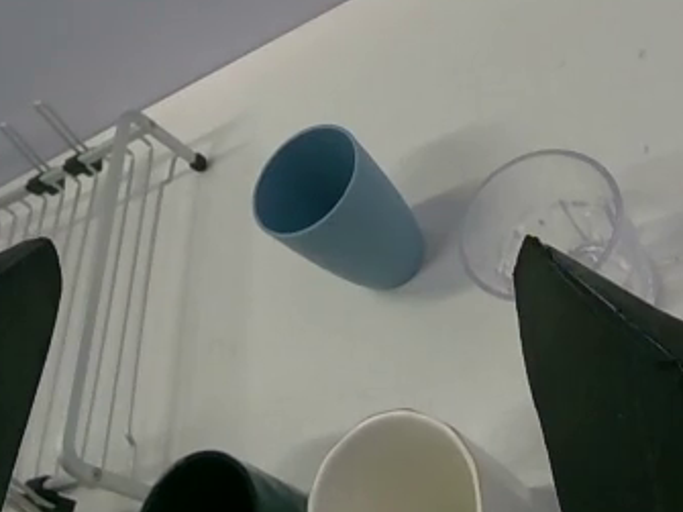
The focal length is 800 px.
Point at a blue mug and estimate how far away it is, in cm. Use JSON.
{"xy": [298, 196], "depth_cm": 52.3}
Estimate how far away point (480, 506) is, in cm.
30.5
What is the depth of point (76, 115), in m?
0.86
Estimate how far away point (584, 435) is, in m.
0.11
